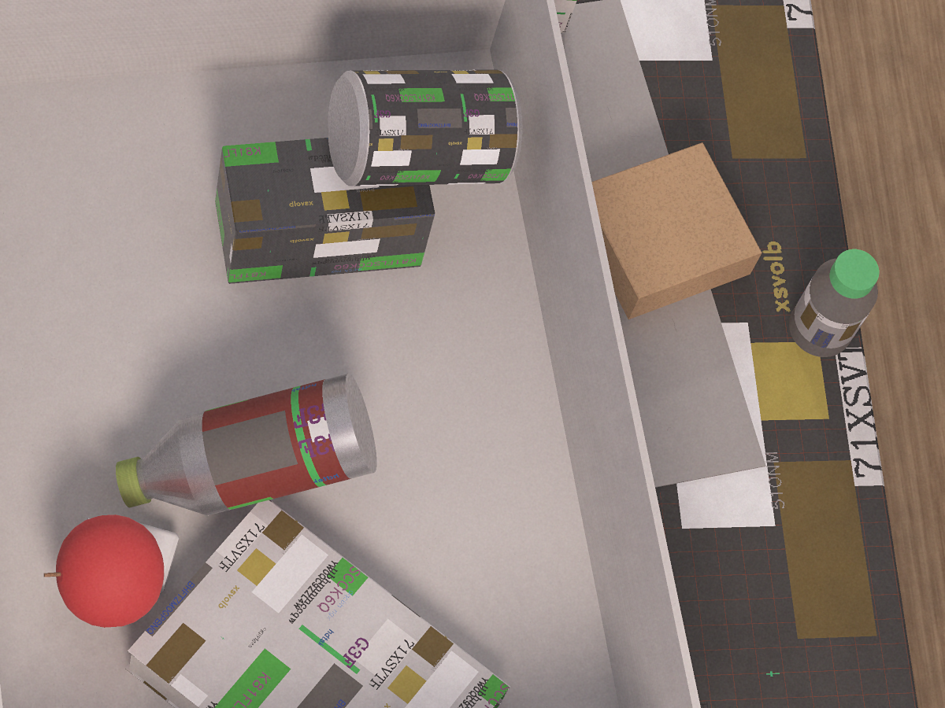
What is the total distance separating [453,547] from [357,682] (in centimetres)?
12.9

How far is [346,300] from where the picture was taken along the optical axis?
6.348 ft

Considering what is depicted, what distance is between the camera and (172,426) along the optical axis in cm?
187.9

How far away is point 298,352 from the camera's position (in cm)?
191.4

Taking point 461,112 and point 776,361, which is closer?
point 461,112

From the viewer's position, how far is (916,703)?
1.885 metres

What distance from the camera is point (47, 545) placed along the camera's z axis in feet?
6.016

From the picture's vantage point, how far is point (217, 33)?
194.6 centimetres

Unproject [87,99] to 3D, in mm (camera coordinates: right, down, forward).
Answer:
(-261, -173, 1967)

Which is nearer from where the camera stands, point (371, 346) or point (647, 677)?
point (647, 677)

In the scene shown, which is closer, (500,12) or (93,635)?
(93,635)

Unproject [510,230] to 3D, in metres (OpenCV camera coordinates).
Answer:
(0.026, -0.084, 1.975)

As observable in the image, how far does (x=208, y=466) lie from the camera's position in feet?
5.872

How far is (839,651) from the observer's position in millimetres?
1891

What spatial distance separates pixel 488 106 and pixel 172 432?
0.290 m

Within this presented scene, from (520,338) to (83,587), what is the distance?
14.24 inches

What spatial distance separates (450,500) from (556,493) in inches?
2.79
